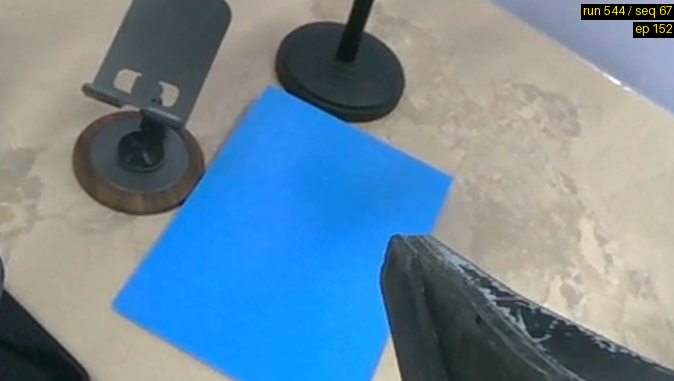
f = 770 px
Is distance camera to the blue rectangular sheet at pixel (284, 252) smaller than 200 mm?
nope
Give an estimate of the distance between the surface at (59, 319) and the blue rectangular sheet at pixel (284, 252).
Close to 153 mm.
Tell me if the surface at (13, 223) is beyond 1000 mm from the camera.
nope
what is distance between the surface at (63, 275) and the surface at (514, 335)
I'd say 415 mm.
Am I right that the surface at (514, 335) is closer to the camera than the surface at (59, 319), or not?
yep
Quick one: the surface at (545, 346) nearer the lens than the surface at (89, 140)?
yep
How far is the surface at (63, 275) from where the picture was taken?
Its depth is about 472 mm.
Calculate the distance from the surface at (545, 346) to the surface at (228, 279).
It comes to 414 mm.
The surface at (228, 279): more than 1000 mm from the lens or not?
nope
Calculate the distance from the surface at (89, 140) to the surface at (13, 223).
approx 82 mm
